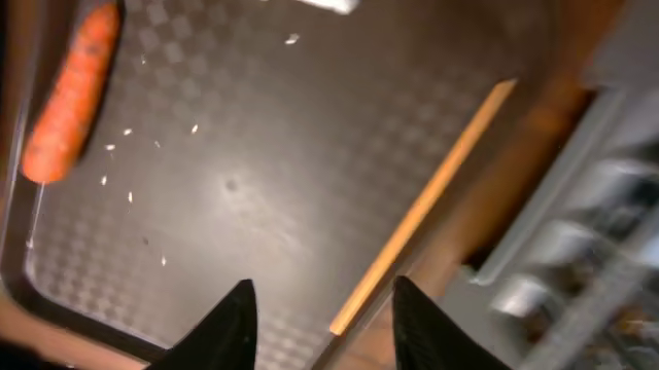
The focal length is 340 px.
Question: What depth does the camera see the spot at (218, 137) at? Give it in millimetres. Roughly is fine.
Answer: ~239 mm

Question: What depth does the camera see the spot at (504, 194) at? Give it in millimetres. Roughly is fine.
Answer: ~243 mm

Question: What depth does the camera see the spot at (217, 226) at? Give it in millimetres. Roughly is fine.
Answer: ~265 mm

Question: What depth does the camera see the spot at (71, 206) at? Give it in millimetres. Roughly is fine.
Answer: ~265 mm

